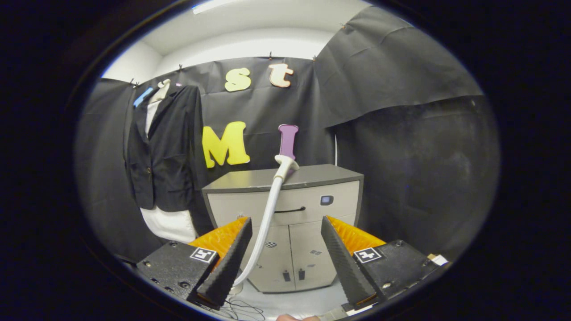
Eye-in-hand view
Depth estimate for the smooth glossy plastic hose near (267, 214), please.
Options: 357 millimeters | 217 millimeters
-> 357 millimeters
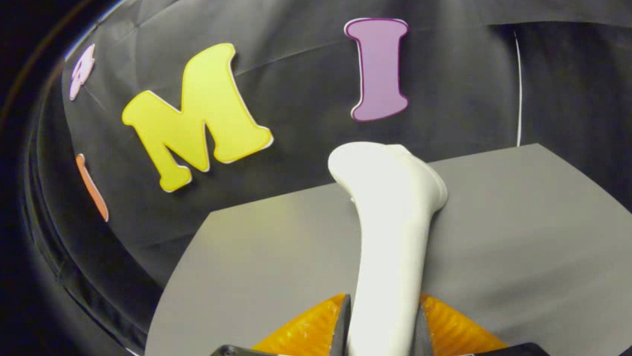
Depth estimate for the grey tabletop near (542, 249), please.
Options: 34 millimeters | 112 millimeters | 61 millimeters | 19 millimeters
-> 112 millimeters
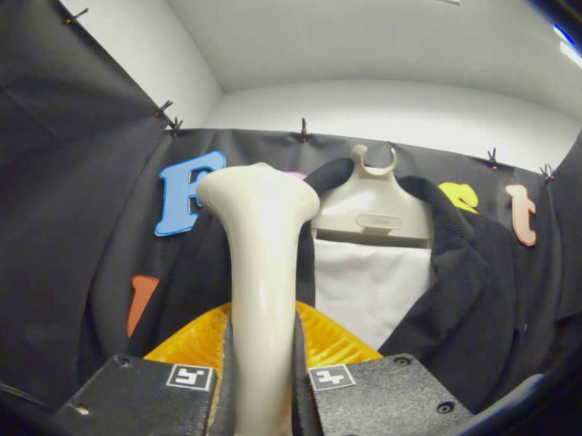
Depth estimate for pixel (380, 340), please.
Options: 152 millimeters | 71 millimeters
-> 152 millimeters
